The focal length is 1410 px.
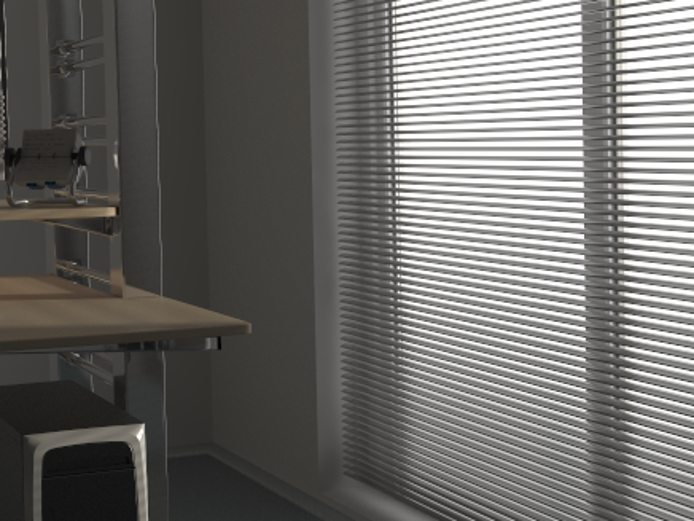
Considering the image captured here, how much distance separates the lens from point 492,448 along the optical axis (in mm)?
3159

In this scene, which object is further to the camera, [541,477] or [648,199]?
[541,477]

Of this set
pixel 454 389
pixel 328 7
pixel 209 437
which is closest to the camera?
pixel 454 389

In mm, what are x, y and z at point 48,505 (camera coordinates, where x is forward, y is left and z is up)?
(2127, 453, -373)

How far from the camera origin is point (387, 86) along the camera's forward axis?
3.69 meters

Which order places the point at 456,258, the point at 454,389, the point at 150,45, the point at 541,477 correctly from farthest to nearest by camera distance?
the point at 456,258
the point at 454,389
the point at 541,477
the point at 150,45

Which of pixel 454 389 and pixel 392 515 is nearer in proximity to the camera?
pixel 454 389

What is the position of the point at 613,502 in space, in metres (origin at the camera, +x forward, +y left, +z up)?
(2.78, -0.50, -0.46)

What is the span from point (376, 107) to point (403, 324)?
21.4 inches

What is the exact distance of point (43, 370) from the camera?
426cm

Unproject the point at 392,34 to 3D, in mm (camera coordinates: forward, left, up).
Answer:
(3414, -108, 545)

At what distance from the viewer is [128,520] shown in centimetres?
219

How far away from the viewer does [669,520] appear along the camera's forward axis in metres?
2.61

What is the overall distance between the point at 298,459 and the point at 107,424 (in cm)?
176

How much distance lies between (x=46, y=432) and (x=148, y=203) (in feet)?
1.55

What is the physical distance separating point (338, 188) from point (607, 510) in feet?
4.12

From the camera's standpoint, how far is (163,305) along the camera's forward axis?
7.54ft

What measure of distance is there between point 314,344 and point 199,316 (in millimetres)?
1640

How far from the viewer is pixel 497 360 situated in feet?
10.2

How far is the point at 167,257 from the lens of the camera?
174 inches

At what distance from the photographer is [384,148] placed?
11.5 feet

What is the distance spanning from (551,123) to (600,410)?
0.65m

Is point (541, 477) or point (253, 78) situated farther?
point (253, 78)
